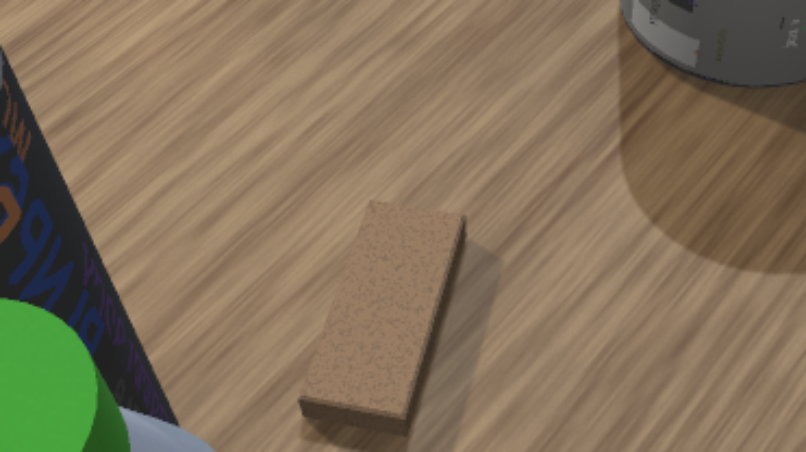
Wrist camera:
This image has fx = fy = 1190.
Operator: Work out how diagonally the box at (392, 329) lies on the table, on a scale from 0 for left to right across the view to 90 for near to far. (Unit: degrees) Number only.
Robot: 75
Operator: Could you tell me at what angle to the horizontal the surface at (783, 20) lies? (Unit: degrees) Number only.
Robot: 90
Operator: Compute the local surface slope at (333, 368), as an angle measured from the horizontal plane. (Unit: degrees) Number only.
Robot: 0
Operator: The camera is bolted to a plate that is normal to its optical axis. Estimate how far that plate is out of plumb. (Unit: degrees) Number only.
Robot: 51
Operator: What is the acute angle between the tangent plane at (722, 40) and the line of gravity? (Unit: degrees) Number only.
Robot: 0
